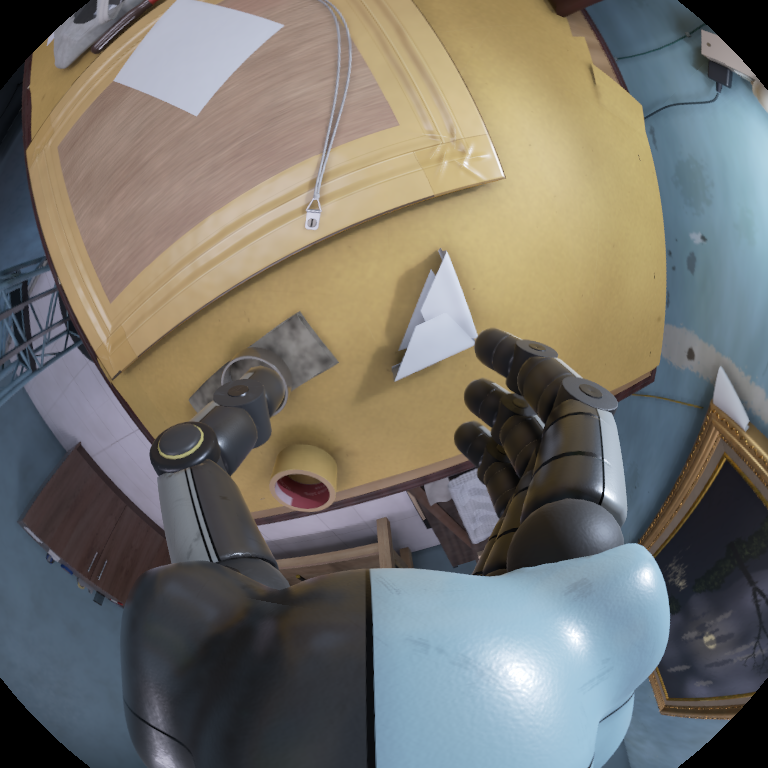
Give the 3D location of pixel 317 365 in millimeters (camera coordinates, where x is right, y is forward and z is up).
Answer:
(-74, 318, 21)

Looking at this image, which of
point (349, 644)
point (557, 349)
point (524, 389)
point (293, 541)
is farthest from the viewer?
point (293, 541)

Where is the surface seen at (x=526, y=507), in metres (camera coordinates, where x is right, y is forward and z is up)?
(0.032, 0.056, -0.028)

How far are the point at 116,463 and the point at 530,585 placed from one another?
7.797 ft

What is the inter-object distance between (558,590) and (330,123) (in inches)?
12.03

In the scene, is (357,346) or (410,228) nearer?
(410,228)

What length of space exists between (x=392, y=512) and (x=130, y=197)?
1.823m

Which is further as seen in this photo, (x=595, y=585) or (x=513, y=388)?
(x=513, y=388)

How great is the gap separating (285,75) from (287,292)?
0.230 metres

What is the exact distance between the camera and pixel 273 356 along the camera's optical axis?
0.300 metres

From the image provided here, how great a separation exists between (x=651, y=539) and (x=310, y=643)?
954 millimetres

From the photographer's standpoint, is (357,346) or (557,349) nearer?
(357,346)

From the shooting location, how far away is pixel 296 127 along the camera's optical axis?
0.179 m

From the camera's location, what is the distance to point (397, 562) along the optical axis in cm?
160.7

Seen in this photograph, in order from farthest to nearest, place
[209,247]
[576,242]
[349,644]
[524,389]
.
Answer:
[576,242], [209,247], [524,389], [349,644]

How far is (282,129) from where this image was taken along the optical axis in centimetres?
17.8

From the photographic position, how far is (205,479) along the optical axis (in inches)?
2.98

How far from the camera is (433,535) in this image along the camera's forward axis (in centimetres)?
186.8

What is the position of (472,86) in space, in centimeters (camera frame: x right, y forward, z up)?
(9.0, 17.5, 30.4)

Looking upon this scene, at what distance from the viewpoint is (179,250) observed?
22.1 centimetres

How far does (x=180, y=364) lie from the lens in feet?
0.999

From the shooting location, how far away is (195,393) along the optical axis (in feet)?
1.053

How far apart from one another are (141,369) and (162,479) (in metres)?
0.346
